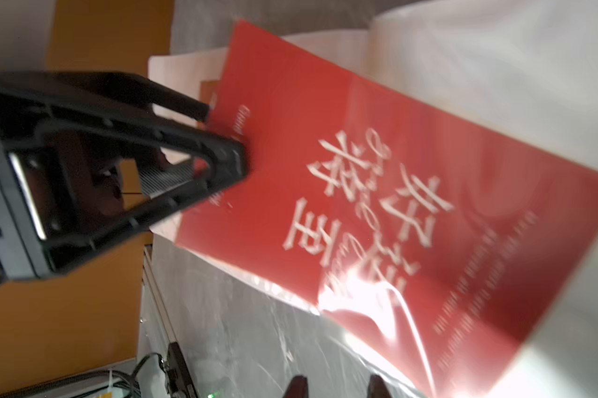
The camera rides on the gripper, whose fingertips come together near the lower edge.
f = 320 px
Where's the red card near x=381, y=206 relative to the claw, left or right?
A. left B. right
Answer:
B.
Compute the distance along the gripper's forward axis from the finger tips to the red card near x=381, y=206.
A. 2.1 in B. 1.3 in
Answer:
A.
